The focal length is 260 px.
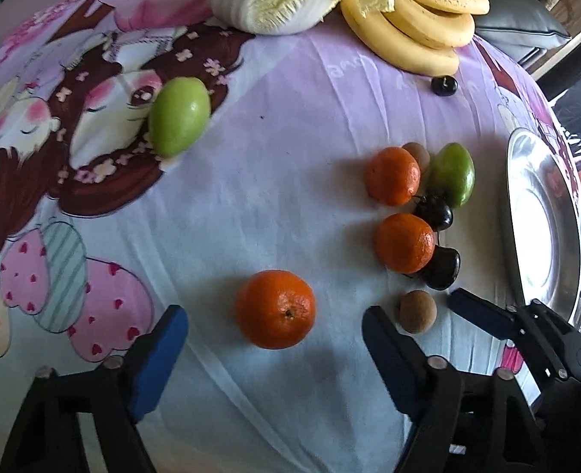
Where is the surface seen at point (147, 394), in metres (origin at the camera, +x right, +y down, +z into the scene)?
(-0.045, 0.051, 0.064)

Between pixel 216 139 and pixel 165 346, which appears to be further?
pixel 216 139

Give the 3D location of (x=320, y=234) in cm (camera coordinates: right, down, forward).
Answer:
(1.8, -0.1, 15.2)

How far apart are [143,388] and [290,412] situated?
0.317 ft

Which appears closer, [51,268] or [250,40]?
[51,268]

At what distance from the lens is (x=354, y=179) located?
163mm

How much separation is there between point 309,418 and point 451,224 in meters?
0.17

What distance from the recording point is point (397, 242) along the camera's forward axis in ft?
0.45

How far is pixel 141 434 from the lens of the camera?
108mm

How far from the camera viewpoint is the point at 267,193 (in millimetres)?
151

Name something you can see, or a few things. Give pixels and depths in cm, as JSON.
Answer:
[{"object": "lone orange", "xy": [275, 308], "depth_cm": 11.3}]

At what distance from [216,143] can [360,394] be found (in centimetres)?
17.9

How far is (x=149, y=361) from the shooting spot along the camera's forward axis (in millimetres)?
71

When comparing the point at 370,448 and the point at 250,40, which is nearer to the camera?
the point at 370,448

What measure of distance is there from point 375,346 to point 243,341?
69 mm

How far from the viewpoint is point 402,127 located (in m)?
0.18

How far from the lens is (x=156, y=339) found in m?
0.08

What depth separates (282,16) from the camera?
147mm
